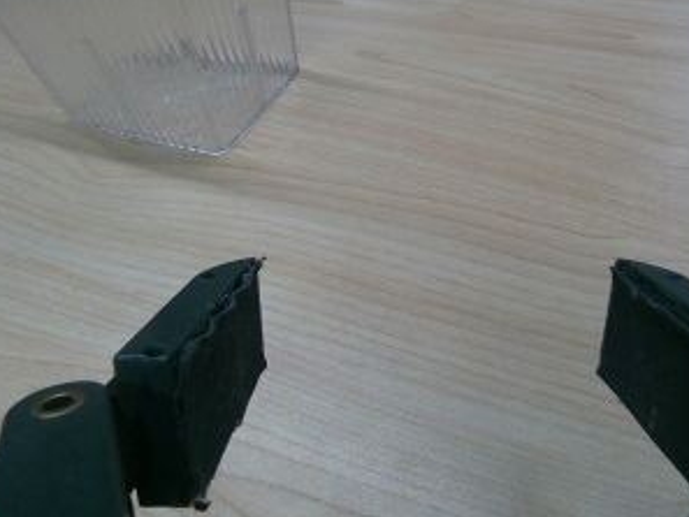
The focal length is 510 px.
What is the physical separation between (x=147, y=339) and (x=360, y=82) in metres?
0.223

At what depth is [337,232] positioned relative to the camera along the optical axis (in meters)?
0.200

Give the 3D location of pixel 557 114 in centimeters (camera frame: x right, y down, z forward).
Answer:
(10.1, -6.8, 22.9)

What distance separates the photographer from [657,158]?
20.3 centimetres

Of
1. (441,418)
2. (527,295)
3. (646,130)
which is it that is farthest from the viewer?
(646,130)

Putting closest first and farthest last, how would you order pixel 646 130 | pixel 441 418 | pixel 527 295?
pixel 441 418 < pixel 527 295 < pixel 646 130

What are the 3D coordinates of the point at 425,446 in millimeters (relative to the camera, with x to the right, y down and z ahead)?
(24, 54, 144)

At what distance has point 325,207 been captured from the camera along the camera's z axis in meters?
0.210

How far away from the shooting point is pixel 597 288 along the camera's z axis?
16.8 centimetres

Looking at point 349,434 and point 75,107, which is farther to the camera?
point 75,107

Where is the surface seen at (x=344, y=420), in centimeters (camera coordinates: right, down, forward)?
(0.0, 4.9, 15.2)

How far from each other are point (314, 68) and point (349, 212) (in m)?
0.113

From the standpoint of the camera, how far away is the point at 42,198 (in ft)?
0.773

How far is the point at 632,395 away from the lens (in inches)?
3.43

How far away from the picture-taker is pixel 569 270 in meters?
0.175

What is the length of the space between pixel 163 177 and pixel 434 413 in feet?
0.528

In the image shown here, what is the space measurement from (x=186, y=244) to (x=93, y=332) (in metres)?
0.046

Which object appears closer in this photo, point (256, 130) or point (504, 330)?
point (504, 330)

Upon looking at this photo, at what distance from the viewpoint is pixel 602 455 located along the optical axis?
135 millimetres

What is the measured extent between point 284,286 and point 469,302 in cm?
6.7

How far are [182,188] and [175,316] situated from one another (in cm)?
16.2

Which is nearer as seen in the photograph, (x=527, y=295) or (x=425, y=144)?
(x=527, y=295)

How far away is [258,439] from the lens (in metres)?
0.153
